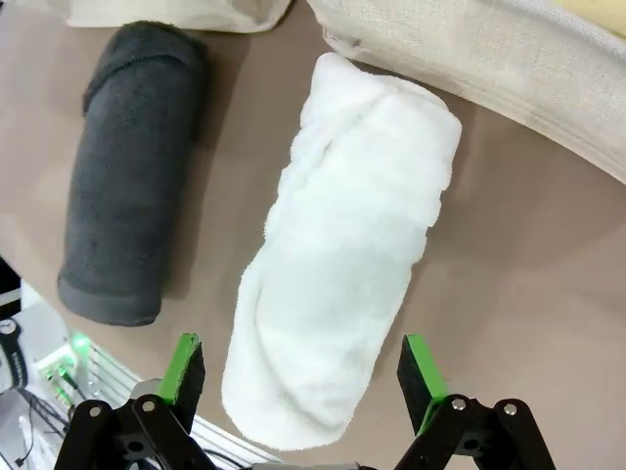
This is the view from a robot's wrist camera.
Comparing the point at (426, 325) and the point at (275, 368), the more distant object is the point at (426, 325).
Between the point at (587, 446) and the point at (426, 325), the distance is 205 millimetres.
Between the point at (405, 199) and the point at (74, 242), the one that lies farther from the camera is the point at (74, 242).
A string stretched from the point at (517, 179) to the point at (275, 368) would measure 176 millimetres.
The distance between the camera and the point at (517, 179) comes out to 190 millimetres.
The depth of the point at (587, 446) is 207 millimetres.
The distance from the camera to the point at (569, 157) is 177 millimetres.
